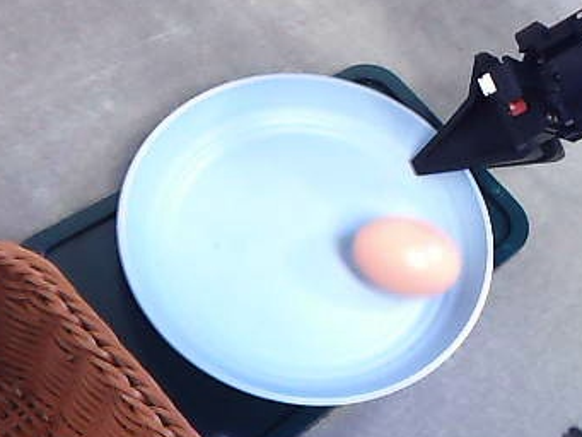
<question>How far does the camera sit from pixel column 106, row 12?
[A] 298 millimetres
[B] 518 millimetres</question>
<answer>[B] 518 millimetres</answer>
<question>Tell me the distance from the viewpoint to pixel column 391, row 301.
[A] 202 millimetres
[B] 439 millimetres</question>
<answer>[B] 439 millimetres</answer>
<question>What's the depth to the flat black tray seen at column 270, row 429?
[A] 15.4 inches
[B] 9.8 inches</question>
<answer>[A] 15.4 inches</answer>
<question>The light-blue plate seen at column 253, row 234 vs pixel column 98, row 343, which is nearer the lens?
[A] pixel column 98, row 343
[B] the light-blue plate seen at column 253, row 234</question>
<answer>[A] pixel column 98, row 343</answer>
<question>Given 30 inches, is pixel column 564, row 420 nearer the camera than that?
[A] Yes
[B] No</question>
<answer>[A] Yes</answer>
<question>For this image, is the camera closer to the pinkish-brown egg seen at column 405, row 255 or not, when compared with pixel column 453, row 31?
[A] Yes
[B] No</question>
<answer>[A] Yes</answer>
